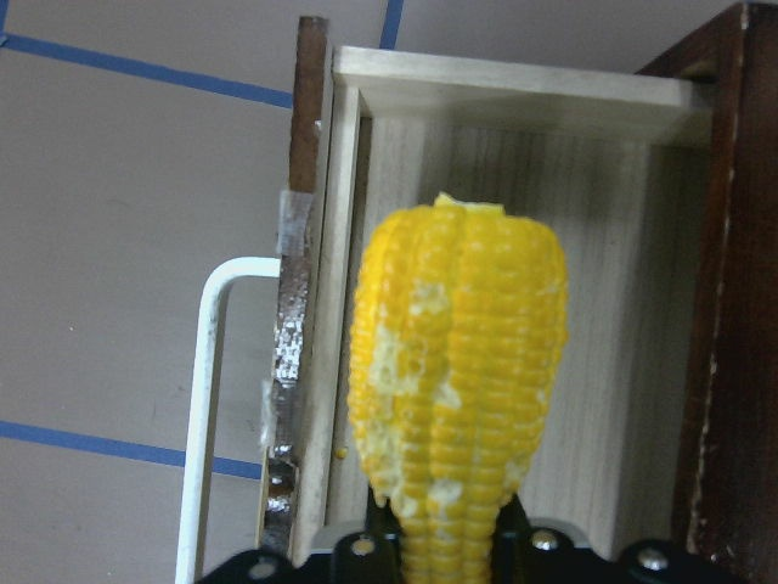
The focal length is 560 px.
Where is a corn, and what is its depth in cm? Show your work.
Pixel: (460, 297)
Edges: (351, 373), (544, 413)
Size in the image = sqrt((544 - 351)^2 + (413 - 373)^2) = 197 px
Physical size ≈ 4.3 cm
Distance = focal length * physical size / size in the image = 560 * 4.3 / 197 = 12.2 cm
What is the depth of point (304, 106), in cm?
18.0
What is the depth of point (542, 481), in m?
0.26
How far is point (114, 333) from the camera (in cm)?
35.8
